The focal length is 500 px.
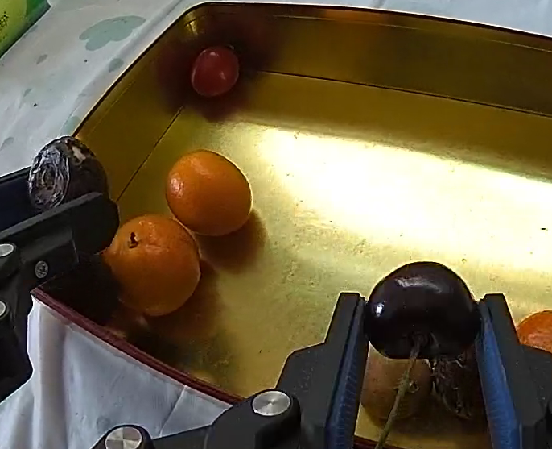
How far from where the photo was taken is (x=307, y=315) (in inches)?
7.67

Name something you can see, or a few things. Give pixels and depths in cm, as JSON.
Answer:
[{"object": "red fruit", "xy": [214, 71], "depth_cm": 26.9}]

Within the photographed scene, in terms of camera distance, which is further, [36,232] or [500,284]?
[500,284]

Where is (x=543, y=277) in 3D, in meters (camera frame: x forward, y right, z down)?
(0.173, 0.103, 0.023)

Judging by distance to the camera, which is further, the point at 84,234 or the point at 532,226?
the point at 532,226

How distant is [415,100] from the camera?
0.242m

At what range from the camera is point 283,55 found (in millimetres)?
266

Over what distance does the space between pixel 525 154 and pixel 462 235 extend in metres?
0.055

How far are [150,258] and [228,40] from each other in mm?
144

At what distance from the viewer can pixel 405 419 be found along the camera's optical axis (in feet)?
0.530

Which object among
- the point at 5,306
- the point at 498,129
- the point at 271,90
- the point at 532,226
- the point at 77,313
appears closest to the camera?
the point at 5,306

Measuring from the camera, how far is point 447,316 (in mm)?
106

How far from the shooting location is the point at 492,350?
94 millimetres

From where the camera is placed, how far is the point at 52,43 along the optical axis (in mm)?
399

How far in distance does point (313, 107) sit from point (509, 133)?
0.103 meters

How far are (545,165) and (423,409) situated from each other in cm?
12.4

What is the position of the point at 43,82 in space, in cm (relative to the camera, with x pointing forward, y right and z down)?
(36.0, -19.5, -10.5)

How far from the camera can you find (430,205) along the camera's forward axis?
0.207m
